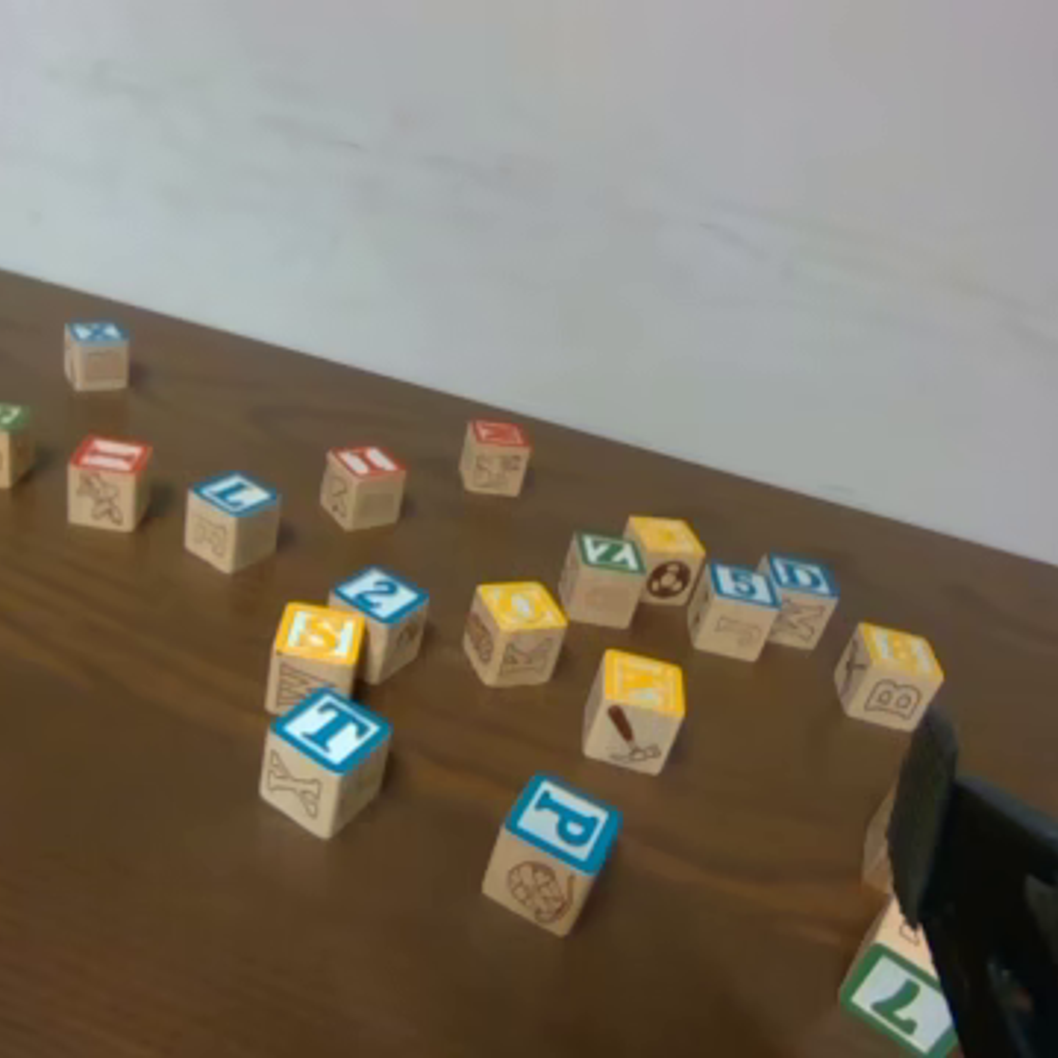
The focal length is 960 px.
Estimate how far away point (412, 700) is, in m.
0.37
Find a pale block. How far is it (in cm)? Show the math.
Location: (330, 736)
Edges: (295, 817), (351, 704)
Size in the image = √((351 - 295)² + (817 - 704)²) = 126 px
Actual size ≈ 4.0 cm
Distance from the camera = focal length · actual size / size in the image = 960 · 4.0 / 126 = 30.5 cm
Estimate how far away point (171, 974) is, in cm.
25.9
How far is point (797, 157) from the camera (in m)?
0.52
